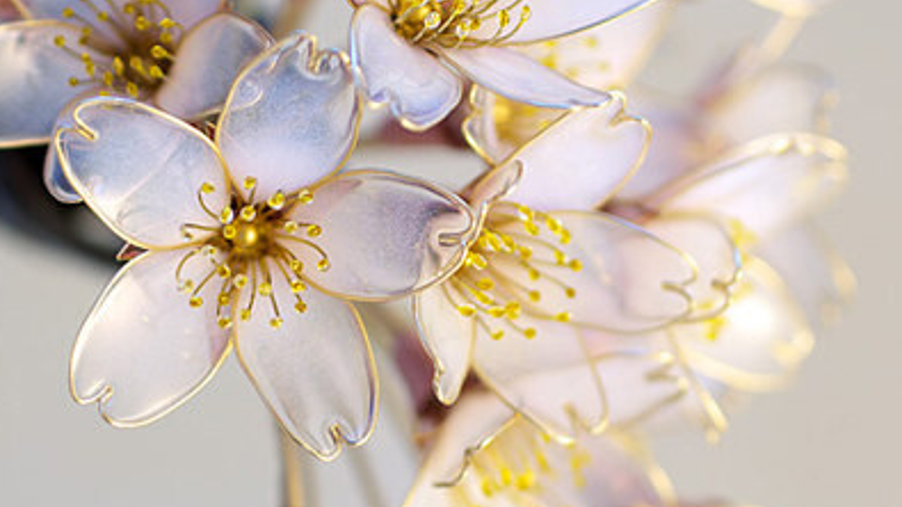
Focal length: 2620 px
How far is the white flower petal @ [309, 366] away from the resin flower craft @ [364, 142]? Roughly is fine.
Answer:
About 0.03 m.
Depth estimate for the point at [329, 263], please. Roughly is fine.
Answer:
About 0.16 m.
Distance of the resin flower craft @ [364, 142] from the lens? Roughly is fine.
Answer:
About 0.18 m.
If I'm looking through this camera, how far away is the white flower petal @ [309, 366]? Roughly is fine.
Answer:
About 0.16 m.
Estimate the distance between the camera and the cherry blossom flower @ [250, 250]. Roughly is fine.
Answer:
About 0.16 m.
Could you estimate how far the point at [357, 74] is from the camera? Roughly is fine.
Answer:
About 0.15 m.
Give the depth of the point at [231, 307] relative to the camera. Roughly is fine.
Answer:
About 0.16 m.
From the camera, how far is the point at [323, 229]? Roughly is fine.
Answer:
About 0.16 m.
